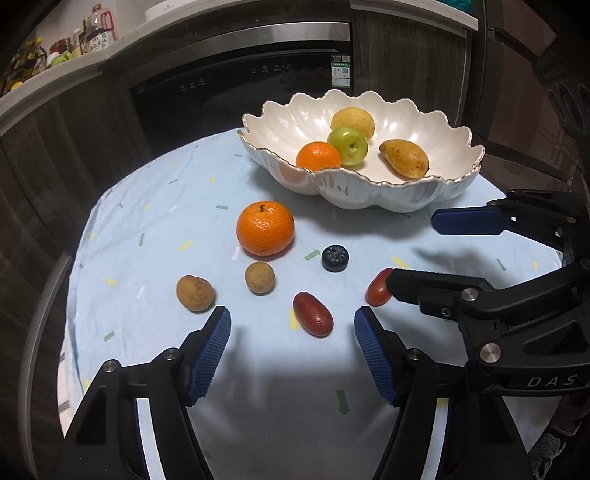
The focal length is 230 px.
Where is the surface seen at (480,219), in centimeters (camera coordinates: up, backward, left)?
(2.0, -10.7, -11.9)

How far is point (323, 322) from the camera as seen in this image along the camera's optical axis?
130 millimetres

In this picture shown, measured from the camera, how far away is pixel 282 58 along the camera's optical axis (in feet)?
1.234

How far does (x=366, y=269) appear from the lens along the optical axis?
168 millimetres

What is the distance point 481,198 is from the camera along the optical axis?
20.7 cm

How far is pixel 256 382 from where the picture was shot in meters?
0.120

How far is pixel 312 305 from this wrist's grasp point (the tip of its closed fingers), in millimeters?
14

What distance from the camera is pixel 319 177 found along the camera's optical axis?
151 mm

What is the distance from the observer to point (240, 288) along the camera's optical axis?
0.546ft

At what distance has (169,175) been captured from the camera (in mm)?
294

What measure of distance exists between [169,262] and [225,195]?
100 mm

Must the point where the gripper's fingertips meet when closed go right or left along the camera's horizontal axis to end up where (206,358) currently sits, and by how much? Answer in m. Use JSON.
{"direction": "left", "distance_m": 0.034}

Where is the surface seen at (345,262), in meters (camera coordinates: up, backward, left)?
(-0.009, -0.166, -0.040)

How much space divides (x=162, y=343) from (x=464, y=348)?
21.6 centimetres

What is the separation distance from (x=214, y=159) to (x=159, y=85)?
383mm

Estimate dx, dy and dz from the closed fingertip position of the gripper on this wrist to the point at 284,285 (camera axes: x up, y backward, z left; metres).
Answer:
(0.010, -0.035, 0.005)

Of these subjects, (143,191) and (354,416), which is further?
(143,191)

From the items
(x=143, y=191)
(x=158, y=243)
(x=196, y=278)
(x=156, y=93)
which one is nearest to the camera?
(x=196, y=278)

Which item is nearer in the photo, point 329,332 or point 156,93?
point 329,332

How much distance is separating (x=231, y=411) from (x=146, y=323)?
97 millimetres

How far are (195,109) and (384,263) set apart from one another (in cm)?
58.2

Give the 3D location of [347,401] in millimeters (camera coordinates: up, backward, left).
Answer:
(-87, -108, -32)

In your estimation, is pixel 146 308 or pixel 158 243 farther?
pixel 158 243

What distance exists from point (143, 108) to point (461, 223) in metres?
0.727

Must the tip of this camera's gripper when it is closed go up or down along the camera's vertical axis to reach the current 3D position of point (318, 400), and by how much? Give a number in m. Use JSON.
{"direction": "down", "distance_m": 0.052}

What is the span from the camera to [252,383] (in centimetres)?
12.0

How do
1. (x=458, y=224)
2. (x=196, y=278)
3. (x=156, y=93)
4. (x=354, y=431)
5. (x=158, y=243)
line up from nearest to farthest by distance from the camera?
1. (x=354, y=431)
2. (x=458, y=224)
3. (x=196, y=278)
4. (x=158, y=243)
5. (x=156, y=93)
